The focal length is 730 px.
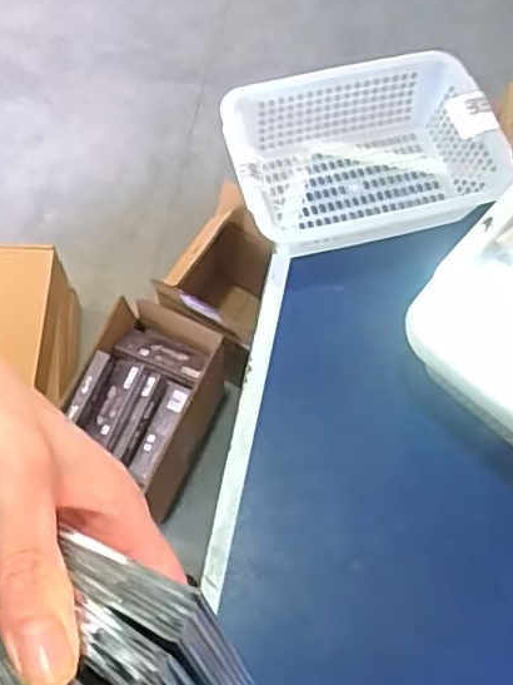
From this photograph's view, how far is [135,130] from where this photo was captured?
70.88 inches

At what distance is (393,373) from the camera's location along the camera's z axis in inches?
28.08

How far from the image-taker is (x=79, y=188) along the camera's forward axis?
67.66 inches

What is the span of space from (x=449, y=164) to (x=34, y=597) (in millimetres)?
722

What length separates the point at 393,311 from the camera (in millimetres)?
740

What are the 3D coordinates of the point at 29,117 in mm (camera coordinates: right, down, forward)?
(-577, -572, 1804)

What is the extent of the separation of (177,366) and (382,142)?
60.1cm

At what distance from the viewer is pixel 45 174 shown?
1733mm

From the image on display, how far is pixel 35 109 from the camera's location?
1808 millimetres

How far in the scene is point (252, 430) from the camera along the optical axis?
70.0 centimetres

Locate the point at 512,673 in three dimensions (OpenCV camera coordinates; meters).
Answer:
(0.210, 0.270, 0.625)

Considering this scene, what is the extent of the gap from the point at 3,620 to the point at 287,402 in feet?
1.710

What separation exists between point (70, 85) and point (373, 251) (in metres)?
1.356

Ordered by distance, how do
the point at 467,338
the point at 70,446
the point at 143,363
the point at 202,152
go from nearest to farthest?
the point at 70,446, the point at 467,338, the point at 143,363, the point at 202,152

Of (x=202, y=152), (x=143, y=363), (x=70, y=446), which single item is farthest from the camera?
(x=202, y=152)

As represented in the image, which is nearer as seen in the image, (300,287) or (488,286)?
(488,286)

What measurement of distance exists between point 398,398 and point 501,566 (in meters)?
0.169

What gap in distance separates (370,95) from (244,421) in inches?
15.33

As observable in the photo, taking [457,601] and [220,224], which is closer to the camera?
[457,601]

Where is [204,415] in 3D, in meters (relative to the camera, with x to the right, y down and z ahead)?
(-0.089, 0.123, 1.253)

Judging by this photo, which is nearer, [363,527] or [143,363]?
[363,527]

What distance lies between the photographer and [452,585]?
0.655 m

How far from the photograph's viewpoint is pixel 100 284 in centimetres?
161.6
